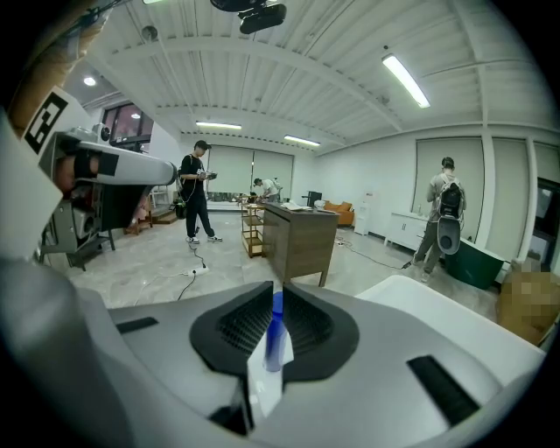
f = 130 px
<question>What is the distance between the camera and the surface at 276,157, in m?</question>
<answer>4.822</answer>
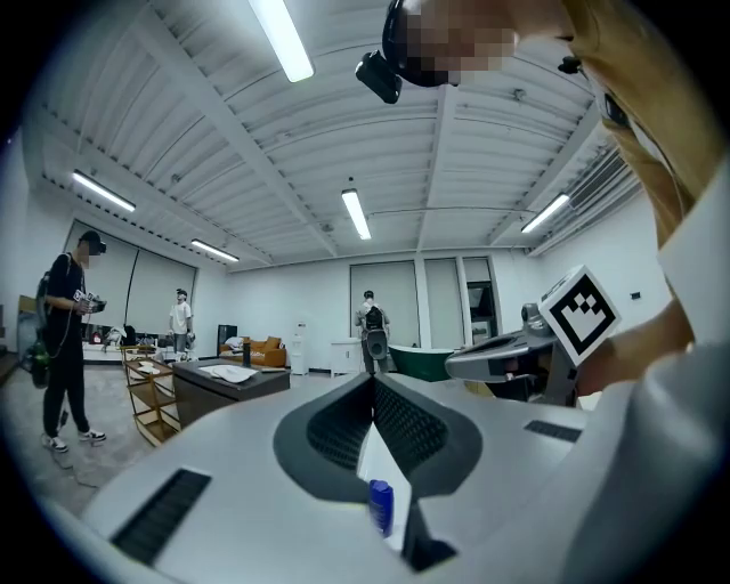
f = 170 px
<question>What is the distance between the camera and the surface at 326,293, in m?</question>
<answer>3.830</answer>
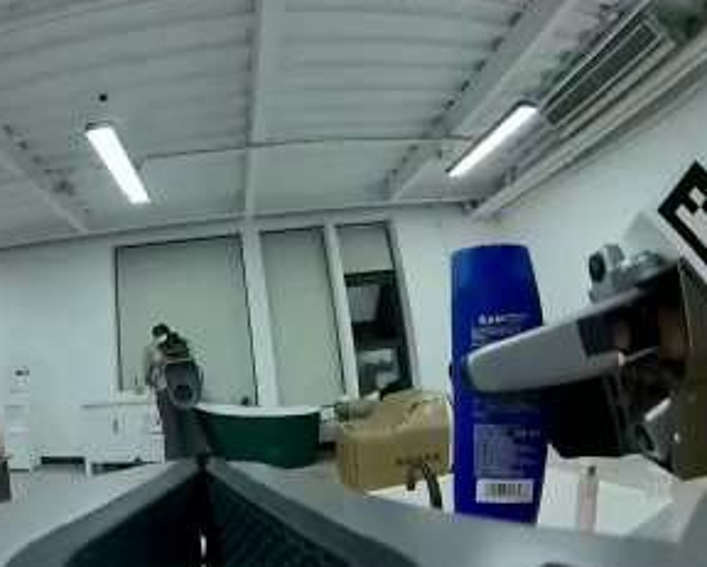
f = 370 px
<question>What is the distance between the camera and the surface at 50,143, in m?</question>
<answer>1.990</answer>
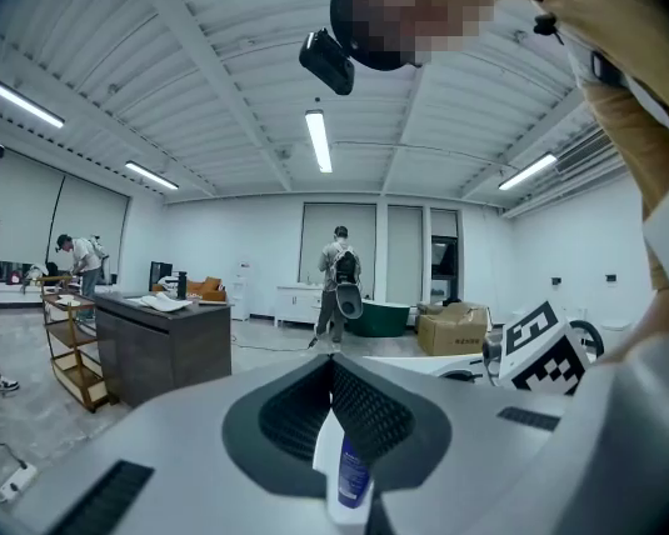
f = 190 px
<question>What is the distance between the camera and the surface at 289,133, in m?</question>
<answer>2.163</answer>
